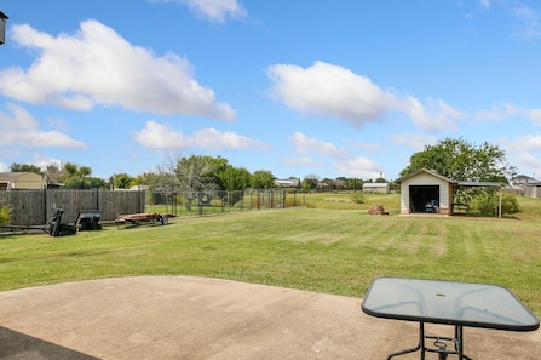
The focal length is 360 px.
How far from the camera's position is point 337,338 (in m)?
3.56

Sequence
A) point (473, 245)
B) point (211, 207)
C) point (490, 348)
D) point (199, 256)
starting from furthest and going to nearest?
point (211, 207)
point (473, 245)
point (199, 256)
point (490, 348)

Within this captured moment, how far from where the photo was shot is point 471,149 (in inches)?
1148

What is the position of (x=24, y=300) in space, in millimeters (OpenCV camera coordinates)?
(-3242, 1608, 5029)

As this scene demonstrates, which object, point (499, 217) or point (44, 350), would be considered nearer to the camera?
point (44, 350)

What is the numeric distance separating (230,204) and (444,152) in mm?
20574

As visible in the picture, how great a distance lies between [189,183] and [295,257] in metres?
28.6

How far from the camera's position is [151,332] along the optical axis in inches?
150

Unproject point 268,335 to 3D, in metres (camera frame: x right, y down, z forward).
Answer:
(-0.02, 1.60, 3.69)

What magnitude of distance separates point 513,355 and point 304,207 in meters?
28.6

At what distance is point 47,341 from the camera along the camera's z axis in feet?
11.9

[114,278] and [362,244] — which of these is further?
[362,244]

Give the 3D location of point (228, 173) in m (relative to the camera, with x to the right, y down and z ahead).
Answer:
(-4.73, -0.59, 42.58)

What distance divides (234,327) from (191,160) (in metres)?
35.1

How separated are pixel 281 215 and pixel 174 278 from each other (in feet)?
54.7

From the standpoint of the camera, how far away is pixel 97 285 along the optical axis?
5810mm

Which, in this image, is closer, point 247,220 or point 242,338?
point 242,338

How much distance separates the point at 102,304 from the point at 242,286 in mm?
1964

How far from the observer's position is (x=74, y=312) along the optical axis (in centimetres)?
450

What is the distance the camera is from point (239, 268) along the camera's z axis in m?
7.52

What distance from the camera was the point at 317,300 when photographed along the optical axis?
492 centimetres

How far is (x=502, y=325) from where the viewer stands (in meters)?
1.92

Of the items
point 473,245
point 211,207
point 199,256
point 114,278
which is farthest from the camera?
point 211,207
